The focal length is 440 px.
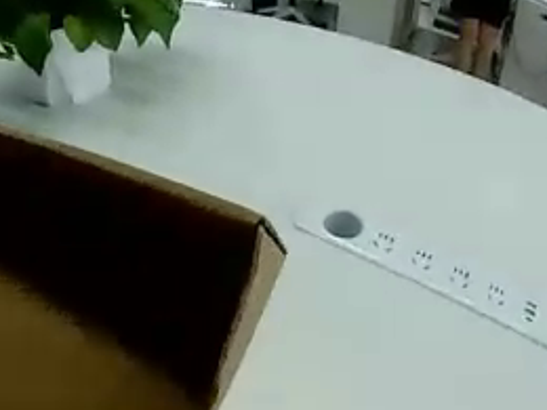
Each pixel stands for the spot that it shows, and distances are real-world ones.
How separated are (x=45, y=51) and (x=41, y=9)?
0.229 ft

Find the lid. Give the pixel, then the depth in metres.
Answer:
(17, 318), 0.158 metres

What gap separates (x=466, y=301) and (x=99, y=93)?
57.8 centimetres

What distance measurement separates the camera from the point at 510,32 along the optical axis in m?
2.37

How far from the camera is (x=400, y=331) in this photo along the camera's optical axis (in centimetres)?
35.0

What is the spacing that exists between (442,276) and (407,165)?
18.1cm

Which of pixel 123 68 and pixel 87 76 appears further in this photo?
pixel 123 68

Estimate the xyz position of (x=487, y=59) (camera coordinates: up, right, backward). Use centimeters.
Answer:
(88.4, 132.1, -237.1)

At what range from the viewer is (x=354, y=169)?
52.2 centimetres

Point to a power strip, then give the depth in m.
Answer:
(438, 276), 0.401 m

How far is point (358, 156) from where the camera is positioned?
0.55 m

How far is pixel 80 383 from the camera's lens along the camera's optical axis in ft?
0.48

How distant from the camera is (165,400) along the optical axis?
0.14 m

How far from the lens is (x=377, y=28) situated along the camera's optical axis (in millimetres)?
2854

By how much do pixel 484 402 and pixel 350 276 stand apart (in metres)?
0.17

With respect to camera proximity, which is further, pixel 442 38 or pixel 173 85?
pixel 442 38

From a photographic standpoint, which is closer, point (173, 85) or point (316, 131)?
point (316, 131)

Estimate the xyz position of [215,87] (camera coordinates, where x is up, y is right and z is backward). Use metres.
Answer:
(0.184, -0.085, -0.667)

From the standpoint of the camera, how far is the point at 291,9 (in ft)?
10.47
